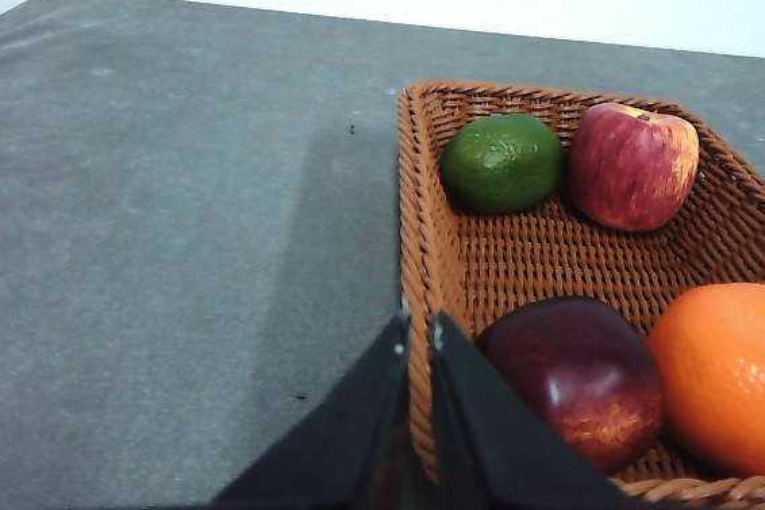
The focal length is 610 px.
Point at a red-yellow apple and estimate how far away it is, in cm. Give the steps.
Location: (633, 158)
Edges: (570, 155), (693, 182)
Apparent span = sqrt((693 - 570)^2 + (182 - 155)^2) = 126 px
Physical span ≈ 6.7 cm
Depth = focal length * physical span / apparent span = 610 * 6.7 / 126 = 32.4 cm
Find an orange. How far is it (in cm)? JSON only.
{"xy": [748, 353], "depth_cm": 20.9}
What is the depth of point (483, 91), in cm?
40.1
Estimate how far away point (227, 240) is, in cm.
33.9
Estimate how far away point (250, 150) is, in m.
0.424
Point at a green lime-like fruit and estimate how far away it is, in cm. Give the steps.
Location: (500, 164)
Edges: (441, 163), (562, 163)
Apparent span = 562 - 441 = 121 px
Physical span ≈ 7.1 cm
Depth = focal length * physical span / apparent span = 610 * 7.1 / 121 = 35.8 cm
